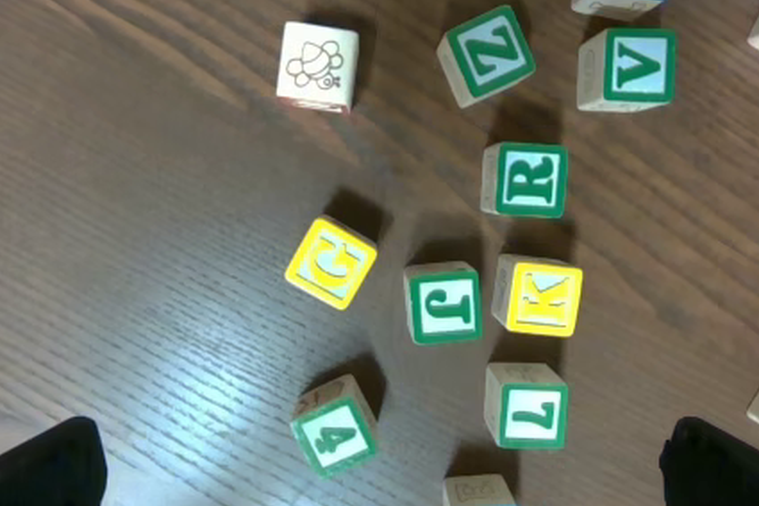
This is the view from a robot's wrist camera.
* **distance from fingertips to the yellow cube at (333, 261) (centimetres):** 15
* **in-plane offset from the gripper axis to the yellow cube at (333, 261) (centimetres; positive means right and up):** (-2, -4)
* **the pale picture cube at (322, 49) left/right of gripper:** left
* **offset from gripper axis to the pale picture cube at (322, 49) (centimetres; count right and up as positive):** (-2, 4)
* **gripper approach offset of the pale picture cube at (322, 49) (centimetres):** 18
